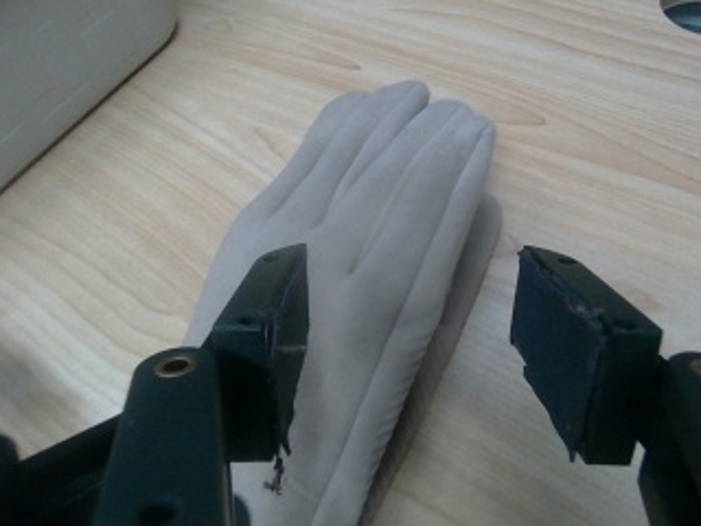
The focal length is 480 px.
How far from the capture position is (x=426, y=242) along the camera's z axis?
13.8 cm

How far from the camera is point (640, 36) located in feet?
0.722

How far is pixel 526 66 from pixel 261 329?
0.211 meters

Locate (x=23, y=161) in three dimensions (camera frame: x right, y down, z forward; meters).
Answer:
(-0.172, -0.054, 0.253)

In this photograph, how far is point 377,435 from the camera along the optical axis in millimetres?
120

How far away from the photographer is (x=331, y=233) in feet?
0.496

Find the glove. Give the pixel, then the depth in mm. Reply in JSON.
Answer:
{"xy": [384, 220], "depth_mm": 147}

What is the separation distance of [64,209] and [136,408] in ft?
0.720

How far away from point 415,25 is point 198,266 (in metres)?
0.171

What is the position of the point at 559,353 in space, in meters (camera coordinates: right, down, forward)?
(0.037, 0.016, 0.082)

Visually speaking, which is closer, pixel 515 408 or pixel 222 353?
pixel 222 353

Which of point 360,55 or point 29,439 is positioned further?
point 360,55

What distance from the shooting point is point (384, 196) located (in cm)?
15.5

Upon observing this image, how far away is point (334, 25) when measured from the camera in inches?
10.55

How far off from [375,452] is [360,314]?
0.117 feet

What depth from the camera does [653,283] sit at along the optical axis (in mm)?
165

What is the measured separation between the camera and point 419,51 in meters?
0.245

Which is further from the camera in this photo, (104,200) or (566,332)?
(104,200)
